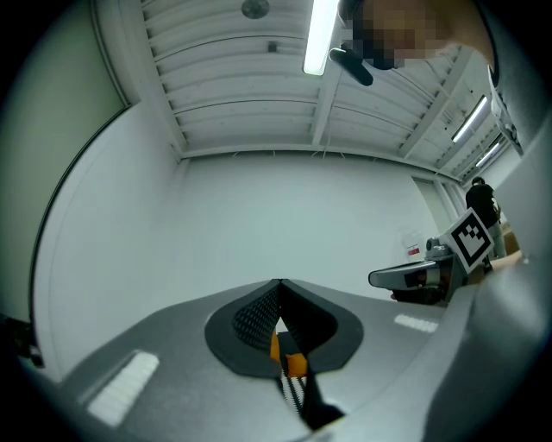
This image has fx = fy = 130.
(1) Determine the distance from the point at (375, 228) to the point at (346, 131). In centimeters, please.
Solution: roughly 138.1 cm
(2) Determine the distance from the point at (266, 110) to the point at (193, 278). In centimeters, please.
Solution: roughly 192.6 cm
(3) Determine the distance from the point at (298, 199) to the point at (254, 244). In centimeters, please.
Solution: roughly 67.2 cm
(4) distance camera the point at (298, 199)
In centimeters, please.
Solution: roughly 140.7 cm
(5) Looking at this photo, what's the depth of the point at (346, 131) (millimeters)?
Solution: roughly 1519 mm
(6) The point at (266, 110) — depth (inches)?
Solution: roughly 49.7 in
